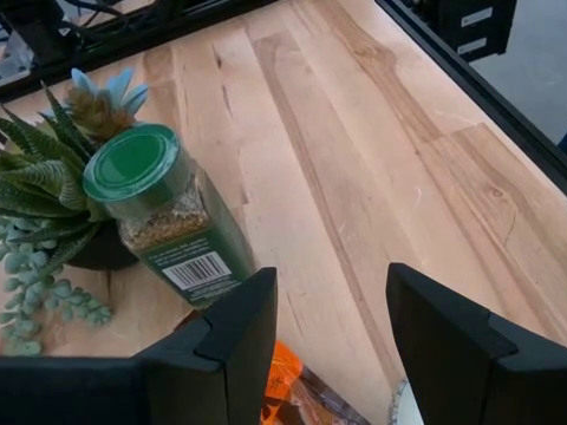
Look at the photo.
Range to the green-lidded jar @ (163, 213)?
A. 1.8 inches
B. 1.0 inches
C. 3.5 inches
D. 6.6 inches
D.
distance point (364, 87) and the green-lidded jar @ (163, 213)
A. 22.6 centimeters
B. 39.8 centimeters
A.
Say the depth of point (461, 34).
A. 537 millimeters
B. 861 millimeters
A.
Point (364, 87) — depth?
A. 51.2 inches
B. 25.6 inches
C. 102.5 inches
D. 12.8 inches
D.
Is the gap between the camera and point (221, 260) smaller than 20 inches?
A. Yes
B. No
A.
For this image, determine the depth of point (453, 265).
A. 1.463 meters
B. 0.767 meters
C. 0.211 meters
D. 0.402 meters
C.
